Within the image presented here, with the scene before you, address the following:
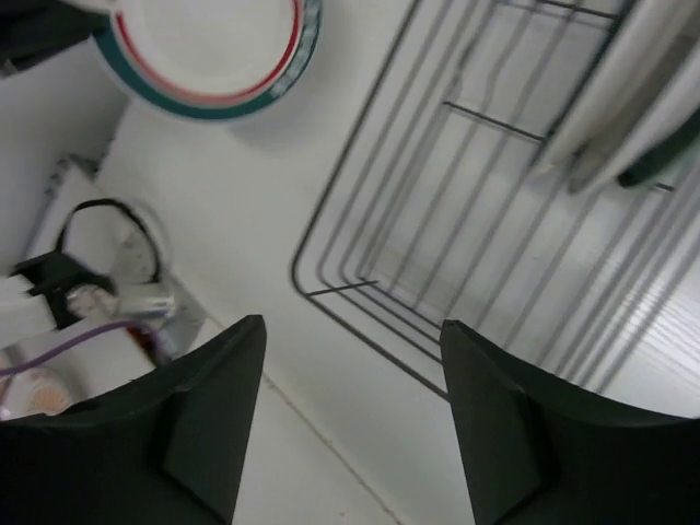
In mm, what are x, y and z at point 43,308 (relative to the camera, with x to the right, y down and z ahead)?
(-341, 45, 461)

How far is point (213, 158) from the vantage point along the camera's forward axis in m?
0.57

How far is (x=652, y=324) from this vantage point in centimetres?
34.6

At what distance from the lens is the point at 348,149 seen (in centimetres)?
47.0

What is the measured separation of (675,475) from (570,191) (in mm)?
369

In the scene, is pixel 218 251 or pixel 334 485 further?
pixel 218 251

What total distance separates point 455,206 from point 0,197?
768 mm

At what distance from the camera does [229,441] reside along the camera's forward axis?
0.11m

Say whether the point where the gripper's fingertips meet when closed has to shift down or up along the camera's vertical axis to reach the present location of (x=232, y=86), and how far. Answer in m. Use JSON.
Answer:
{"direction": "up", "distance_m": 0.177}

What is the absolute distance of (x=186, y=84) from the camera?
1.225ft

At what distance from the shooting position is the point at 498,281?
0.40m

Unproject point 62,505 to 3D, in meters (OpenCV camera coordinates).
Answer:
(-0.037, 0.030, 0.054)

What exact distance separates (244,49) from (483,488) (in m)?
0.37

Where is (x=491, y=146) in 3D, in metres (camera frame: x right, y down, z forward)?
(0.126, -0.115, 0.406)

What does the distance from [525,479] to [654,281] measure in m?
0.34

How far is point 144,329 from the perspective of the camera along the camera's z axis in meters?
0.61

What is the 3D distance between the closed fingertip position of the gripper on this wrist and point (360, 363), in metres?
0.33

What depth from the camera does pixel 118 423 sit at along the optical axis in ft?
0.20

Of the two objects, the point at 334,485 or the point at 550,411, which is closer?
the point at 550,411

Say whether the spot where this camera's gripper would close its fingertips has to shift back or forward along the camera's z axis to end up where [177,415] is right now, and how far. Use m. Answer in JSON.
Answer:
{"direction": "back", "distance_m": 0.069}

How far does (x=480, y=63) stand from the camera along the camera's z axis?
414mm

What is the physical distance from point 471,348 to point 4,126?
0.84 m

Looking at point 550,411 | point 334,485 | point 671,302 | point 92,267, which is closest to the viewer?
point 550,411

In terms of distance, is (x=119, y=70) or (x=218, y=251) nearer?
(x=119, y=70)

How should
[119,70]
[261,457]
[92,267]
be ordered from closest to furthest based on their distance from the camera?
[119,70]
[261,457]
[92,267]

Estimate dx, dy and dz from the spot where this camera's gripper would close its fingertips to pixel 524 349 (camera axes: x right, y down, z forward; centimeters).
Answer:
(15.4, 5.3, 24.0)

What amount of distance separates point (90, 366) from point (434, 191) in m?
0.61
